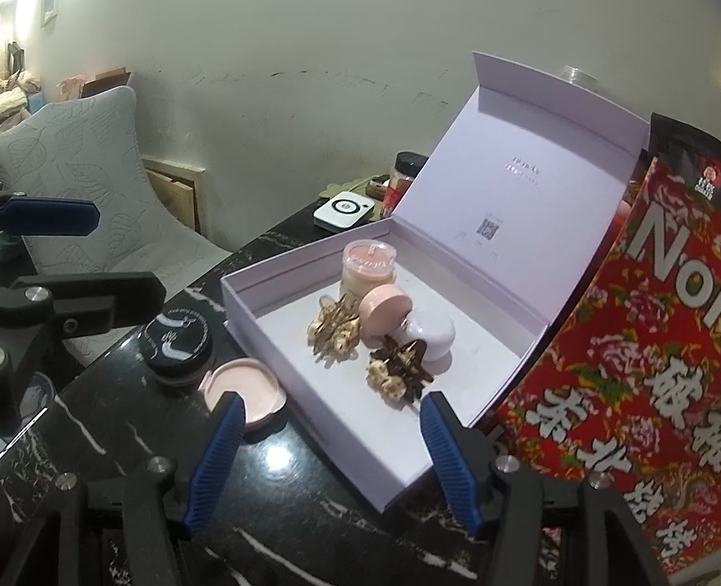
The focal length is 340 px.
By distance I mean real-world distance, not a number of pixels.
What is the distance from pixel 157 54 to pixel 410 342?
100.0 centimetres

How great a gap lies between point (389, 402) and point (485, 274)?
0.167 meters

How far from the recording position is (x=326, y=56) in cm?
51.2

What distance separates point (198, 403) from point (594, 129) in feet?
1.593

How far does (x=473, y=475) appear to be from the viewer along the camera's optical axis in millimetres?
71

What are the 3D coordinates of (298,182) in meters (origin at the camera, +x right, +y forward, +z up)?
(-0.132, 0.696, 0.241)

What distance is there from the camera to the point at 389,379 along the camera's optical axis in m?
0.264

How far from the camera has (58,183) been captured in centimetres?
50.5

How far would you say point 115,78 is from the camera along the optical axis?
67.4 cm

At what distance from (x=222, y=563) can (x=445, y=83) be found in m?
0.641

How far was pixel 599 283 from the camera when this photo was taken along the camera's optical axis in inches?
5.76

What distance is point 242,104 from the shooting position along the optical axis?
2.105ft

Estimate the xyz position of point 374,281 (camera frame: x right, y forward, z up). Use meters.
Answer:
(0.013, 0.310, 0.011)

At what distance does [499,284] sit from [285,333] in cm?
21.9

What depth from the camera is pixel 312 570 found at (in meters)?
0.163

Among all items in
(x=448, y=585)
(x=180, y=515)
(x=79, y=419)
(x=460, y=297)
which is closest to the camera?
(x=180, y=515)

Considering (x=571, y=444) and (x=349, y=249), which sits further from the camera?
(x=349, y=249)

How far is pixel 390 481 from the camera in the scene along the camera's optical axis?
0.578 feet

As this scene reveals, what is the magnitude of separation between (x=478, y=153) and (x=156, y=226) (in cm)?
80.3

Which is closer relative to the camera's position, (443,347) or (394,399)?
(394,399)

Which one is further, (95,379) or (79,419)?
(95,379)

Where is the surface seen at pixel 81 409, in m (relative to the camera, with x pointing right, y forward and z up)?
(-0.240, 0.205, -0.099)

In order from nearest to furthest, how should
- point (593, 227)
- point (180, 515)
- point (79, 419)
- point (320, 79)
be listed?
point (180, 515), point (79, 419), point (593, 227), point (320, 79)
